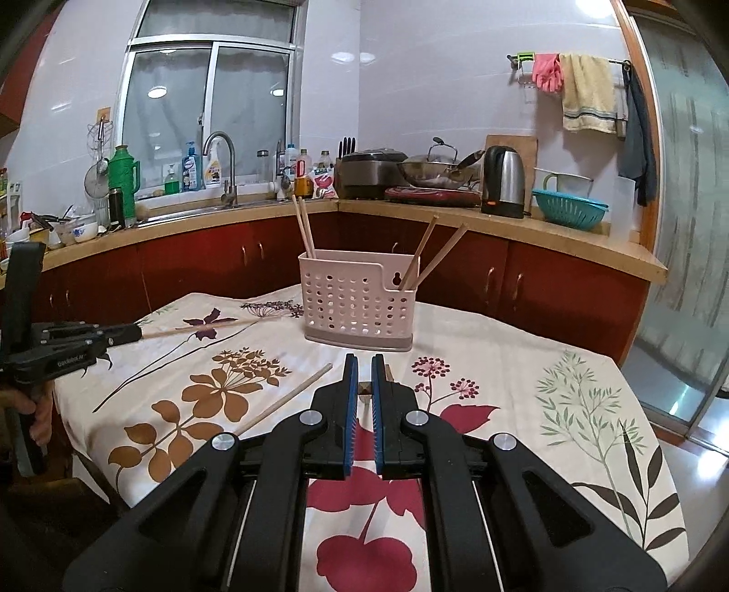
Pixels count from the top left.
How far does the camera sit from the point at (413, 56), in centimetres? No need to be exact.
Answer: 119 cm
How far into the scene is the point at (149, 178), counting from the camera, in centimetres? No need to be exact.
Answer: 111 cm
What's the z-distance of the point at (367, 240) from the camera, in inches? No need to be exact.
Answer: 41 in
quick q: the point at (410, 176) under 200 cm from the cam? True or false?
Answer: true
